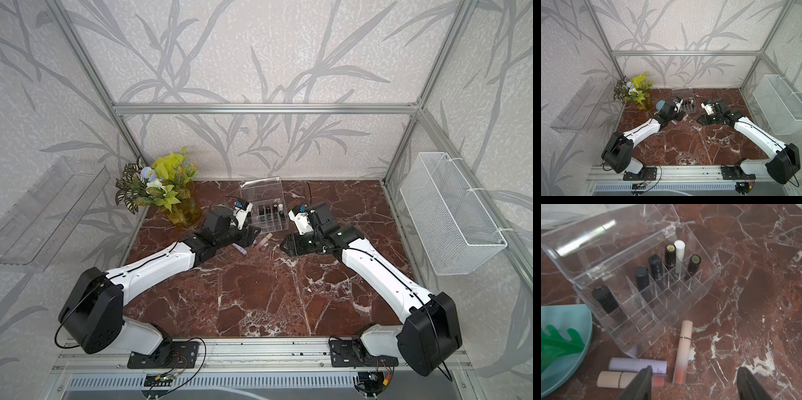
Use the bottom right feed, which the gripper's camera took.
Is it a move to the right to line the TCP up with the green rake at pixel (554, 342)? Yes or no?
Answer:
no
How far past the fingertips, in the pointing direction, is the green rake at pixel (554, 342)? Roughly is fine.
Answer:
approx. 0.10 m
